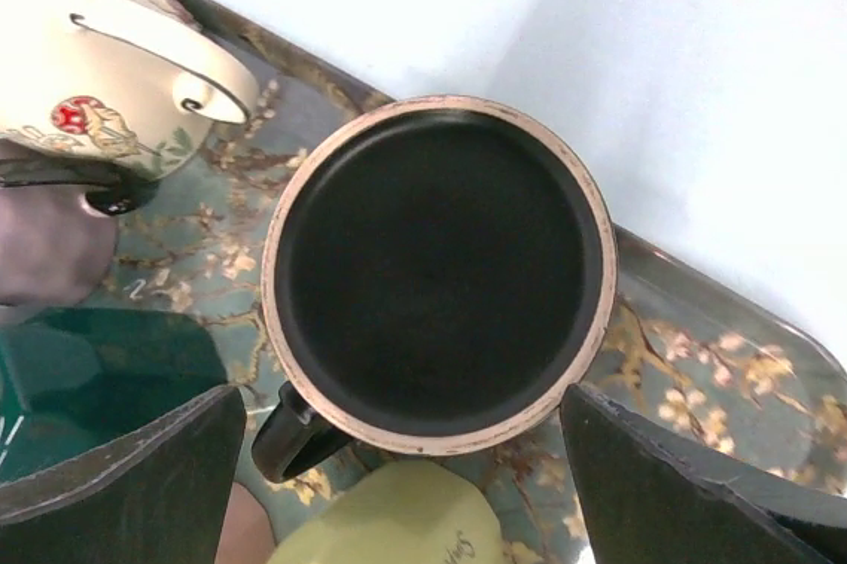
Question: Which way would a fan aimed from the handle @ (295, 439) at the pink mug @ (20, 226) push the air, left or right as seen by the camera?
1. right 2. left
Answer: 2

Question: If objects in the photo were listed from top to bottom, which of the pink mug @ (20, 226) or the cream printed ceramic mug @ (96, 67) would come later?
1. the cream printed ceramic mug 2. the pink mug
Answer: 2

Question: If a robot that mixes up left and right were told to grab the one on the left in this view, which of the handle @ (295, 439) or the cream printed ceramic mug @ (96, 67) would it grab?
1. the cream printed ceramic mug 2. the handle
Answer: 2

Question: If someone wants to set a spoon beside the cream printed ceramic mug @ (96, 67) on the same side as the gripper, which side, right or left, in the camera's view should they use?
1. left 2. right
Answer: 2

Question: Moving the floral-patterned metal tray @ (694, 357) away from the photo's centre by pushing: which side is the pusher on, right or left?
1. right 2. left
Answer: 2

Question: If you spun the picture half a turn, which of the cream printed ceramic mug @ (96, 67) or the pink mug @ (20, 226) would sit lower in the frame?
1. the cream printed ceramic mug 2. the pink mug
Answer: 1

